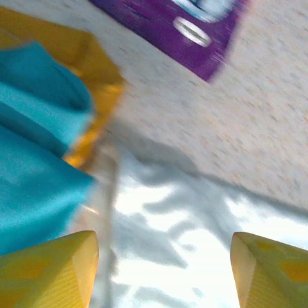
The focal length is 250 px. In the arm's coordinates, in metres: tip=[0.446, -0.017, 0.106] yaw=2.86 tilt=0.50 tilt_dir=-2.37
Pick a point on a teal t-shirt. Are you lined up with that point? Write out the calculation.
Teal t-shirt: pixel (7, 167)
Spot straight below the gripper: (131, 195)
Offset right in the picture ≈ -0.062 m
Offset up in the picture ≈ 0.028 m
Picture right, in the arm's axes = (cos(yaw), sin(yaw)) = (cos(2.86), sin(2.86)) = (-0.961, 0.278)
Picture up, in the arm's axes = (-sin(yaw), cos(yaw)) = (-0.278, -0.961)
Move = offset right × picture right + offset up × picture up = -0.062 × (-0.961, 0.278) + 0.028 × (-0.278, -0.961) = (0.052, -0.044) m
Goal = tip + move = (0.446, -0.017) + (0.052, -0.044) = (0.498, -0.061) m
Length of the move = √(0.052² + (-0.044)²) = 0.068 m
Lined up (within 0.02 m)? 0.068 ≥ 0.02, so no
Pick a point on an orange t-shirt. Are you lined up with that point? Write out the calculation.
Orange t-shirt: pixel (93, 58)
Spot straight below the gripper: (131, 195)
Offset right in the picture ≈ -0.026 m
Offset up in the picture ≈ 0.091 m
Picture right, in the arm's axes = (cos(yaw), sin(yaw)) = (cos(2.86), sin(2.86)) = (-0.961, 0.278)
Picture up, in the arm's axes = (-sin(yaw), cos(yaw)) = (-0.278, -0.961)
Move = offset right × picture right + offset up × picture up = -0.026 × (-0.961, 0.278) + 0.091 × (-0.278, -0.961) = (0.000, -0.095) m
Goal = tip + move = (0.446, -0.017) + (0.000, -0.095) = (0.446, -0.112) m
Length of the move = √(0.000² + (-0.095)²) = 0.095 m
Lined up (within 0.02 m)? 0.095 ≥ 0.02, so no
